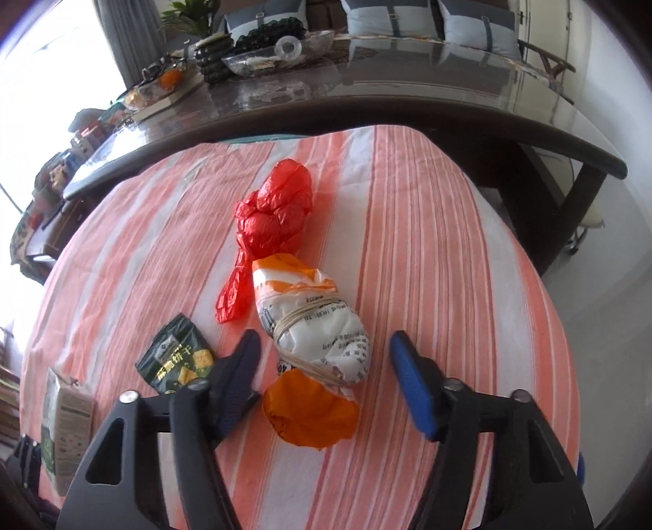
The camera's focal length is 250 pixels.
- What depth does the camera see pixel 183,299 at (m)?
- roughly 0.159 meters
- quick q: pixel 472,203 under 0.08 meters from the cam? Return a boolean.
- false
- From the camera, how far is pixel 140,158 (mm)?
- roughly 307 millimeters
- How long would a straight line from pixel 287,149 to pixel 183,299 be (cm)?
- roughly 17.1 centimeters
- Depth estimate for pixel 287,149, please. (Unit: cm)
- roughly 23.1 centimeters
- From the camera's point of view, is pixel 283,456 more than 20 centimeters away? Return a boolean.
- false
